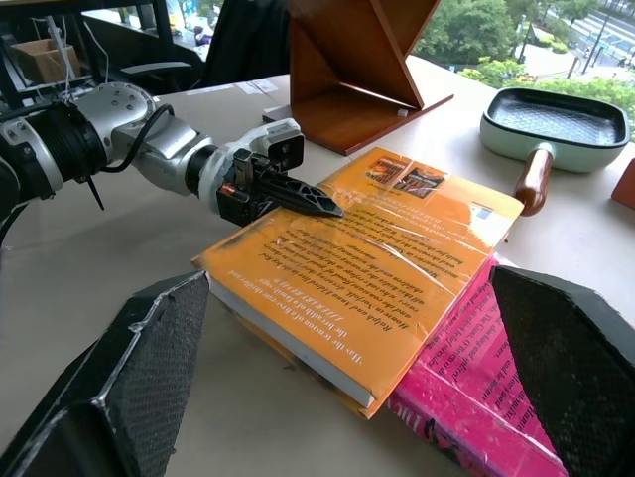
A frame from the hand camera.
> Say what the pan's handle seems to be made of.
The pan's handle seems to be made of brown wood.
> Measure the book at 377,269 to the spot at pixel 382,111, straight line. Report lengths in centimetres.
Roughly 38.6 centimetres.
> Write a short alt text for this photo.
A robot arm touches an orange book stacked on a pink one, on a pale table with a pan nearby, seen between two black gripper fingers.
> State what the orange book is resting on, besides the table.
The orange book is resting partly on top of a pink book.
